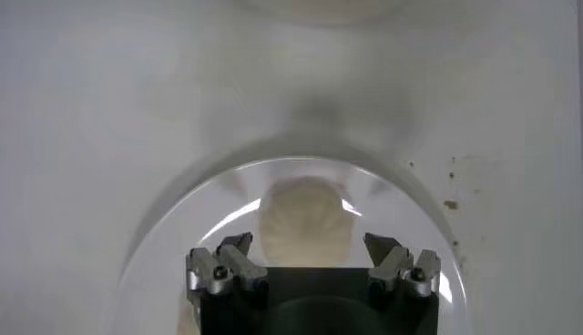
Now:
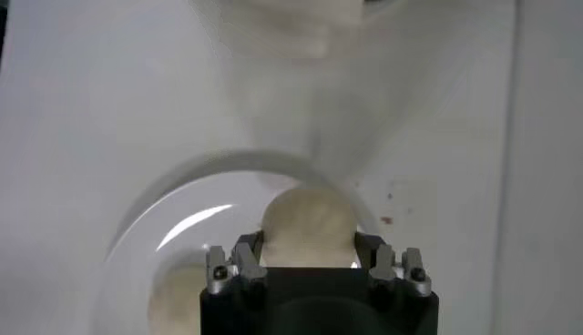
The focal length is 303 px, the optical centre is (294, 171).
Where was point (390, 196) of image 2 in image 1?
[452, 175]
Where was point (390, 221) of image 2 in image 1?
[454, 206]
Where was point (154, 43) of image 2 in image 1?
[157, 16]
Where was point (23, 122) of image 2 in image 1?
[8, 121]
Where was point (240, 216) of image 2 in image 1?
[277, 213]
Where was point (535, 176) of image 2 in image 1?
out of view
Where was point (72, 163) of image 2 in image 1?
[70, 166]
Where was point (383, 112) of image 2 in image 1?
[432, 76]
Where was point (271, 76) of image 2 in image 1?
[297, 43]
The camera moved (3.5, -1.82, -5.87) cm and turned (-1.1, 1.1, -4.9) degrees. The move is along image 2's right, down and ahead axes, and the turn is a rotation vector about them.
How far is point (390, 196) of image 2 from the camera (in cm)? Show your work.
Match in image 1: (452, 175)
Lens distortion: small
Corrected for the turn = (452, 175) rotated by (1.1, -1.1, 4.9) degrees = (444, 182)
Shift in x = 444 - 390 = 54 px
Pixels from centre = 444 - 294 = 150 px
Depth = (focal length * move right - pixels from centre * move ahead) / shift = (303 * 3.5 - 150 * (-5.87)) / 54 = (1060.5 - (-880.5)) / 54 = 1941 / 54 = 35.9 cm
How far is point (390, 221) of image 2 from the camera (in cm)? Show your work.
Match in image 1: (454, 206)
Lens distortion: small
Corrected for the turn = (454, 206) rotated by (1.1, -1.1, 4.9) degrees = (443, 213)
Shift in x = 443 - 390 = 53 px
Pixels from centre = 443 - 294 = 149 px
Depth = (focal length * move right - pixels from centre * move ahead) / shift = (303 * 3.5 - 149 * (-5.87)) / 53 = (1060.5 - (-874.63)) / 53 = 1935.13 / 53 = 36.5 cm
